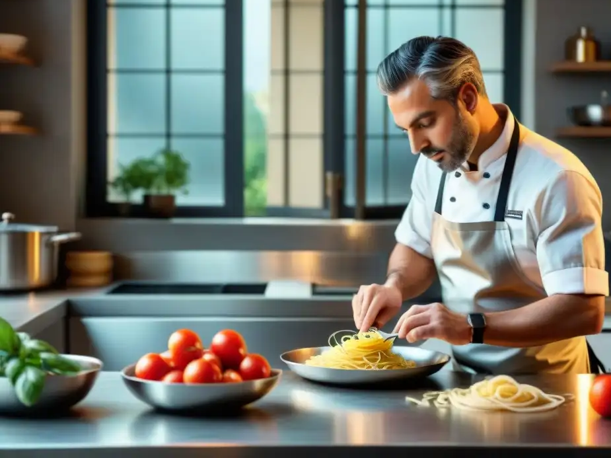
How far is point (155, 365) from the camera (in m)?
1.86
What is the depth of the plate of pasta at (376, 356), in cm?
209.8
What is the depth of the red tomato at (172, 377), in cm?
182.8
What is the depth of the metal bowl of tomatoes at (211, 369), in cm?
184.6
